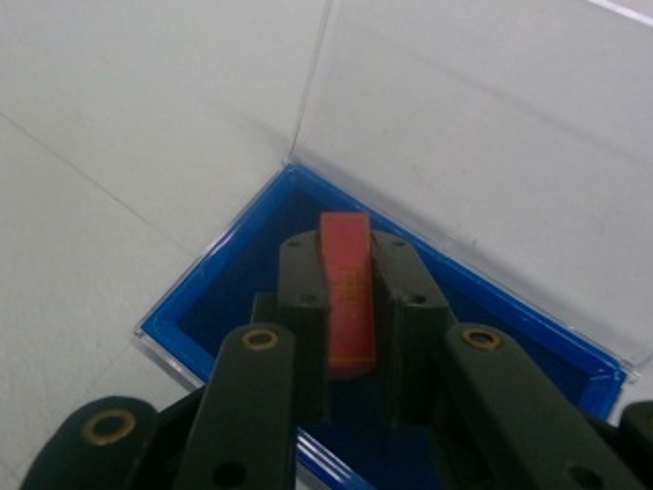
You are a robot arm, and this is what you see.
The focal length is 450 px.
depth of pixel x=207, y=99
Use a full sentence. Pixel x=207, y=99 sits 20.3 cm from the camera.
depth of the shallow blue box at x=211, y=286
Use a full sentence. The shallow blue box at x=211, y=286 sits 14.9 cm from the camera.
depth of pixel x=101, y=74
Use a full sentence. Pixel x=101, y=74 sits 20.8 cm from the camera.
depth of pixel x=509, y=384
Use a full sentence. Pixel x=509, y=384 sits 6.2 cm from the camera.
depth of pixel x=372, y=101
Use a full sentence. Pixel x=372, y=101 sits 20.5 cm from the camera.
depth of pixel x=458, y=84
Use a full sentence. Pixel x=458, y=84 sits 21.1 cm from the camera.
